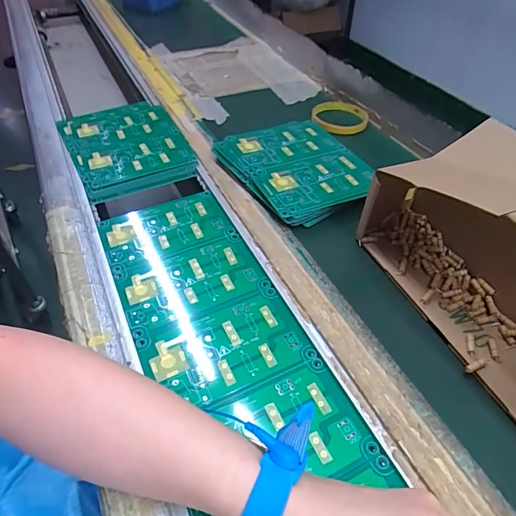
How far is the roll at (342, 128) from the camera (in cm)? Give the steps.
Endpoints: (311, 112), (367, 124)
Actual span ≈ 8.7 cm
Span in the image = √((367 - 311)² + (124 - 112)²) = 57 px
Focal length ≈ 390 px
Depth = focal length · actual span / span in the image = 390 · 8.7 / 57 = 59.5 cm
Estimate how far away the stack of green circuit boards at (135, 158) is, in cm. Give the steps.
Endpoints: (73, 164), (181, 133)
Actual span ≈ 15.7 cm
Span in the image = √((181 - 73)² + (164 - 133)²) = 112 px
Depth = focal length · actual span / span in the image = 390 · 15.7 / 112 = 54.7 cm
